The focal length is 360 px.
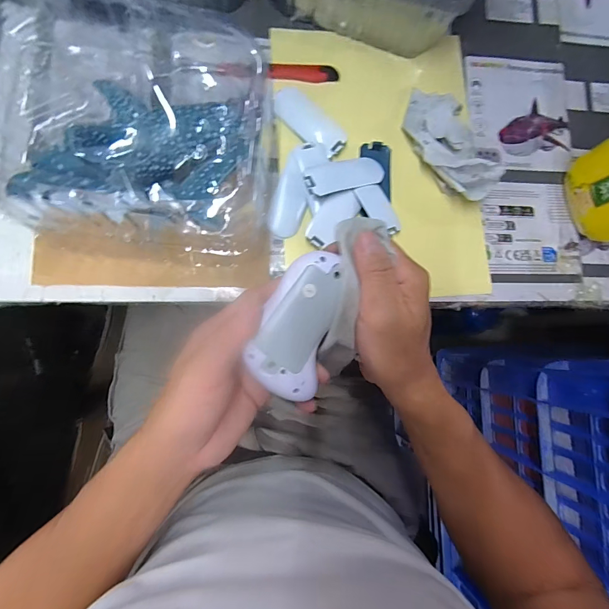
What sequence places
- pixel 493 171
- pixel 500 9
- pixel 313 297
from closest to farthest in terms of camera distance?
1. pixel 313 297
2. pixel 493 171
3. pixel 500 9

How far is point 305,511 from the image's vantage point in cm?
30.1

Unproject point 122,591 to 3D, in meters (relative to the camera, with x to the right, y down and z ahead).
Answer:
(-0.115, 0.182, 0.227)

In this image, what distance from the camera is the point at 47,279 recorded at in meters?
0.32

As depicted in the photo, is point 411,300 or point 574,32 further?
point 574,32

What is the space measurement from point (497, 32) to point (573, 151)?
160 mm

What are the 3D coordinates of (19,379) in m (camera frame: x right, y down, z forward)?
(-0.590, 0.155, 0.740)

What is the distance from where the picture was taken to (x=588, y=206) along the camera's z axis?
35.9 centimetres

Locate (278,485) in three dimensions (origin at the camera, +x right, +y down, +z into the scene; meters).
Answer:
(-0.025, 0.175, 0.346)

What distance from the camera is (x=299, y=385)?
260 mm

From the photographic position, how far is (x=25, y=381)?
0.74m

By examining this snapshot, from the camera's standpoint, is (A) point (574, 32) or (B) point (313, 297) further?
(A) point (574, 32)

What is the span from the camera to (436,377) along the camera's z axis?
0.28 meters

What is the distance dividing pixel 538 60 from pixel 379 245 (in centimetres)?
34.8

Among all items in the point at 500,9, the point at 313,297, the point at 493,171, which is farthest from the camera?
the point at 500,9

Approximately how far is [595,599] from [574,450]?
172 mm

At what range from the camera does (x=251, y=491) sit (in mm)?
338

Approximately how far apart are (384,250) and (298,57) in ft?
0.81

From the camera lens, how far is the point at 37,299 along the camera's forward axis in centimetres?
31.6

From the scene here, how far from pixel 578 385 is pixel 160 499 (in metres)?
0.44

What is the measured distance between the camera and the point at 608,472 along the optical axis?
364mm

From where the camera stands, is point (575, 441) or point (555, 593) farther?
point (575, 441)

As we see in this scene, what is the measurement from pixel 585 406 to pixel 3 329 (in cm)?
97.2
